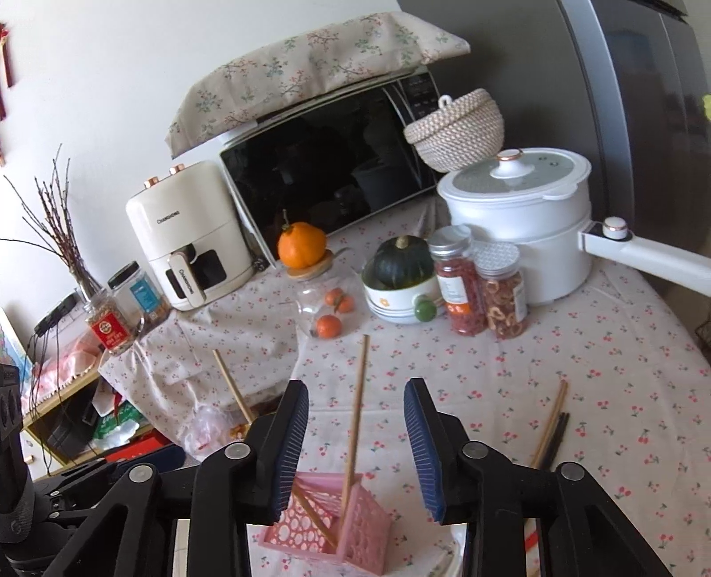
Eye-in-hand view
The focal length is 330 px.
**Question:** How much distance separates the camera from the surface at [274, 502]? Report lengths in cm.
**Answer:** 5.4 centimetres

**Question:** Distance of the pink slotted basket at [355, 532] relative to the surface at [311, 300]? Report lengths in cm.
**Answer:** 39.8 centimetres

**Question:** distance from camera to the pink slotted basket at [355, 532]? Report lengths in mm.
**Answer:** 211 millimetres

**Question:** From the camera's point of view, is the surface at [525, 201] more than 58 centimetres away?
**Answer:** No

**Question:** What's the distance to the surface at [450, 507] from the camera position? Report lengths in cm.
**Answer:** 5.3 centimetres

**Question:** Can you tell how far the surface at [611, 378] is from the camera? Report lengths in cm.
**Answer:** 29.6 centimetres

